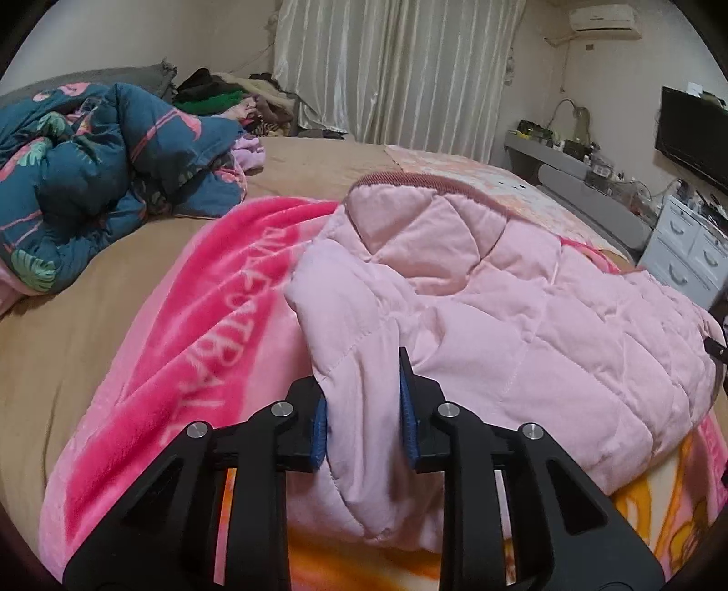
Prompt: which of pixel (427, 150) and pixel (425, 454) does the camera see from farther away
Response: pixel (427, 150)

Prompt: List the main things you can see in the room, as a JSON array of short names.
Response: ["pink quilted garment", "bright pink blanket", "teal patterned quilt", "pile of clothes", "bed", "curtains", "air conditioner", "television", "white drawers"]

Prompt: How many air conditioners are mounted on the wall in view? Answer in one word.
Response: One

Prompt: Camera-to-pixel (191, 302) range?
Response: 11.4 in

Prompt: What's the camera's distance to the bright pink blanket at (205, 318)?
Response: 10.6 in

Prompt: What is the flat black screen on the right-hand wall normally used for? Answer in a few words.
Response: Watching shows and videos

